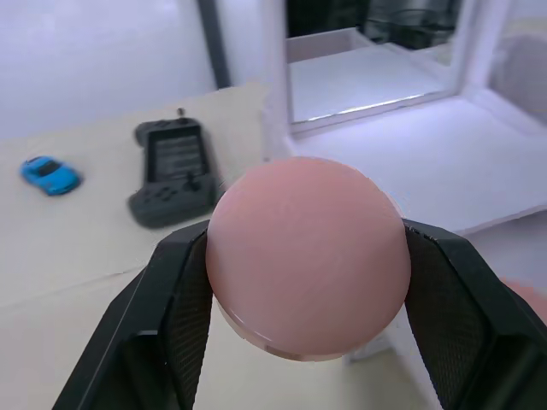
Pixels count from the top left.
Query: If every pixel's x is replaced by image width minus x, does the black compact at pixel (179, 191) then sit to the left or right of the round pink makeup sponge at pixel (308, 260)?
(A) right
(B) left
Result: A
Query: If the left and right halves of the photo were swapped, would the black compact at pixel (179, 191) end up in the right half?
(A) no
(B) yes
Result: B
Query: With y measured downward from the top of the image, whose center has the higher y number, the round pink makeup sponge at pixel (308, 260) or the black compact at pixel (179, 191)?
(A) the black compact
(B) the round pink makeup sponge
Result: B
